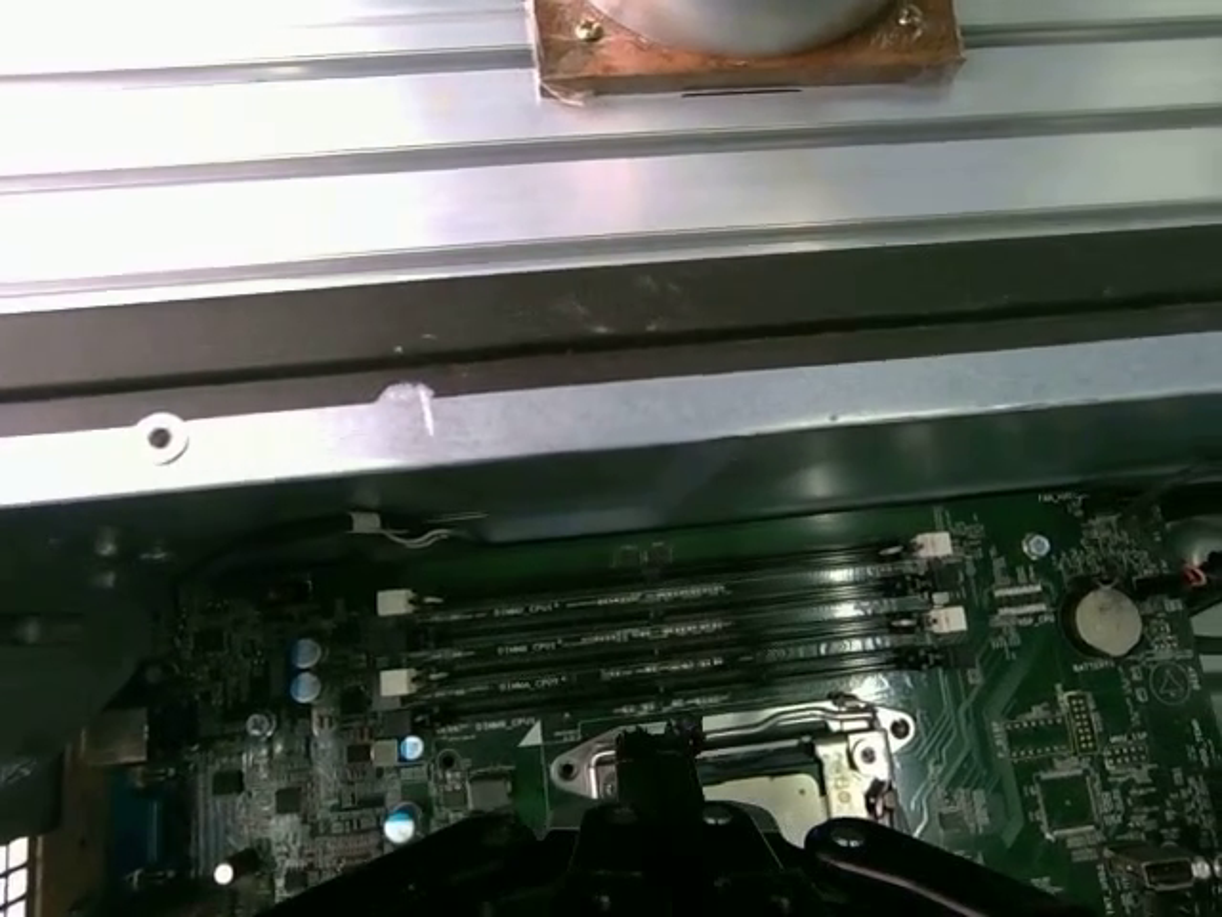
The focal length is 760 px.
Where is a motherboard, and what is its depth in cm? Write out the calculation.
Position in the image: (354, 705)
Edge pixels: (163, 703), (1209, 703)
Apparent size = 1209 − 163 = 1046 px
Real size ≈ 29.9 cm
Depth = focal length × real size ÷ apparent size = 760 × 29.9 ÷ 1046 = 21.7 cm
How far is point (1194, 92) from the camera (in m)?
0.29
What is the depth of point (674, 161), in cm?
27.1
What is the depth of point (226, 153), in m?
0.26
